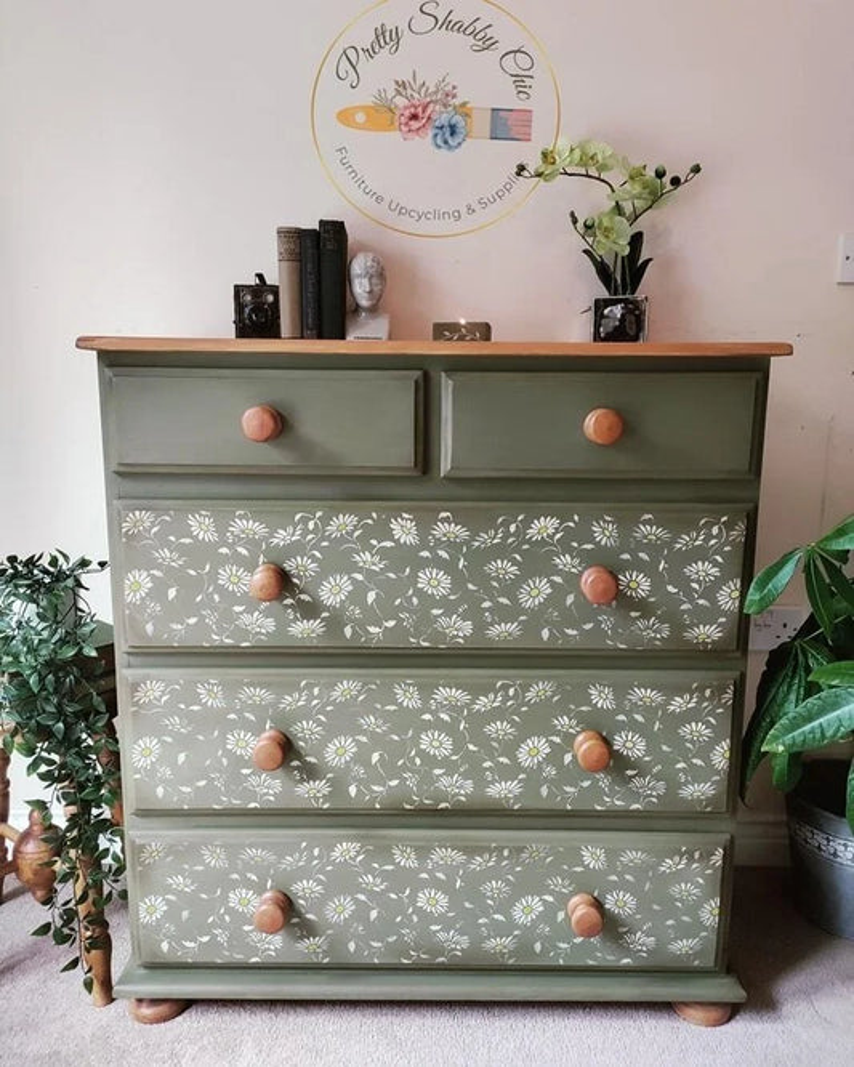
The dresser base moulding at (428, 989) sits 56 in from the camera.
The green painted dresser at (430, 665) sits 53 in from the camera.
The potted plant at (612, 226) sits 61 in from the camera.
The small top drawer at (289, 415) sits 51 in from the camera.
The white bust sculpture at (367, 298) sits 62 in from the camera.
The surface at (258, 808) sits 54 in from the camera.
